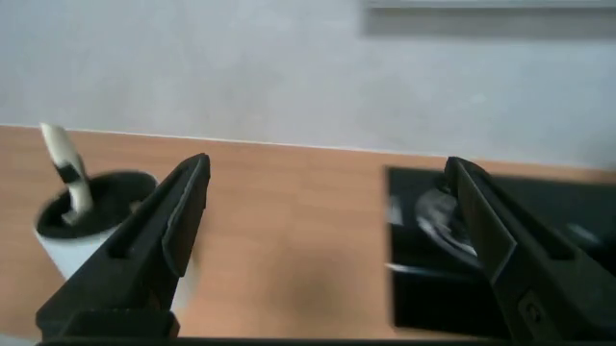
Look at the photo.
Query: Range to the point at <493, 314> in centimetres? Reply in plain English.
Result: I'd estimate 48.8 cm.
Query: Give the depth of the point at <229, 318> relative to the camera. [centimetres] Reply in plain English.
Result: The depth is 48.7 cm.
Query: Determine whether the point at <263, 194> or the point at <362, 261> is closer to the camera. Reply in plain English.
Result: The closer one is the point at <362, 261>.
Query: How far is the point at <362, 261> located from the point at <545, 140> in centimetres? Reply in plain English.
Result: Around 62.5 cm, point to point.
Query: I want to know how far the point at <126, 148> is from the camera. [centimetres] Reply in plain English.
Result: Roughly 93.1 cm.
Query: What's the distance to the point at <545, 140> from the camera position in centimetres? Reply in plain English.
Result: Approximately 81.2 cm.
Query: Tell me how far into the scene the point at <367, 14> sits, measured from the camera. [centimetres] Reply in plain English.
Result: It's roughly 68.7 cm from the lens.
